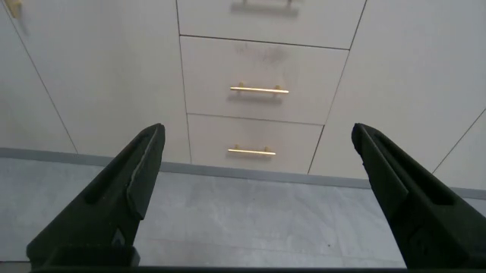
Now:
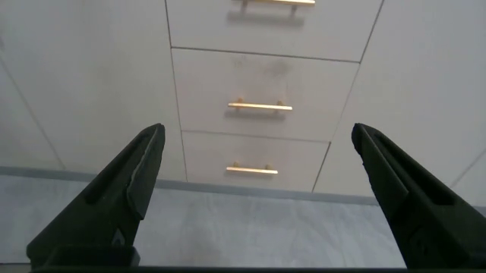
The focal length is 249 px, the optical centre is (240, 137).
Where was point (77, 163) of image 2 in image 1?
[89, 146]
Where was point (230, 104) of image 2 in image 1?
[232, 87]
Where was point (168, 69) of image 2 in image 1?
[176, 55]
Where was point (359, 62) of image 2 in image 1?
[348, 49]
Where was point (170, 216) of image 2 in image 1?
[175, 197]
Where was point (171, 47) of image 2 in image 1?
[180, 35]
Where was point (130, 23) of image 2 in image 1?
[143, 13]
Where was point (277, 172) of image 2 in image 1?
[275, 154]
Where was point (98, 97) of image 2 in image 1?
[111, 82]
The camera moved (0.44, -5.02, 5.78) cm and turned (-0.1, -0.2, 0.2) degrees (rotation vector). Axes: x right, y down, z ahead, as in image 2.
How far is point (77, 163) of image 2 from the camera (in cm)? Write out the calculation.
Match in image 1: (89, 146)
Lens distortion: small
Without the rotation = (89, 146) rotated by (0.1, 0.2, -0.2) degrees = (90, 146)
Shift in y = 146 - 163 = -17 px
Pixels from centre = 146 - 137 = 9 px
Depth = (focal length * move down - pixels from centre * move ahead) / shift = (249 * (-5.02) - 9 * 5.78) / (-17) = (-1249.98 - 52.02) / (-17) = -1302 / (-17) = 76.6 cm
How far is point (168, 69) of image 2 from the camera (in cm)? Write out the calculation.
Match in image 1: (176, 55)
Lens distortion: small
Without the rotation = (176, 55) rotated by (0.1, 0.2, -0.2) degrees = (177, 55)
Shift in y = 55 - 69 = -14 px
Pixels from centre = 55 - 137 = -82 px
Depth = (focal length * move down - pixels from centre * move ahead) / shift = (249 * (-5.02) - (-82) * 5.78) / (-14) = (-1249.98 - (-473.96)) / (-14) = -776.02 / (-14) = 55.4 cm
